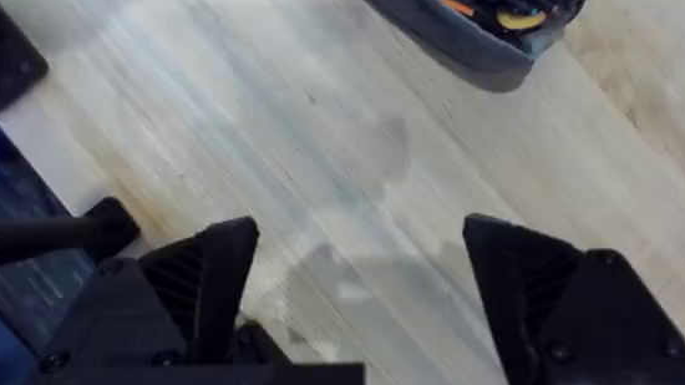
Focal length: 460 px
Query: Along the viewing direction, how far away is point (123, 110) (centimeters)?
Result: Around 43.0 centimeters.
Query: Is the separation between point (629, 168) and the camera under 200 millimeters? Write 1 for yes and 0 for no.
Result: 0
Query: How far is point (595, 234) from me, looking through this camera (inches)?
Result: Around 16.1 inches.
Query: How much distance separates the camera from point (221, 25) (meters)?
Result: Around 0.431 meters.
